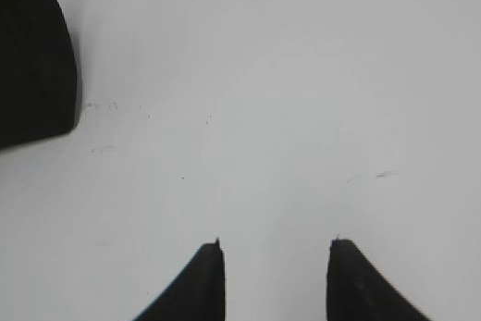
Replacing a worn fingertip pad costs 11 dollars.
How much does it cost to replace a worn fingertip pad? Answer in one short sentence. It costs 11 dollars.
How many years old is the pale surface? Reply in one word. Unknown
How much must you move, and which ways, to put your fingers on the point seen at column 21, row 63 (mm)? 194 millimetres left, 12 millimetres up, 270 millimetres forward
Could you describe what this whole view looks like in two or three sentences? A pale, mostly empty surface with a few faint scuffs and dark specks fills most of the view. A dark object with a rounded corner is partly visible at the top left, and two dark gripper fingers reach in from the bottom edge.
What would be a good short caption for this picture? Gripper over a scuffed pale surface
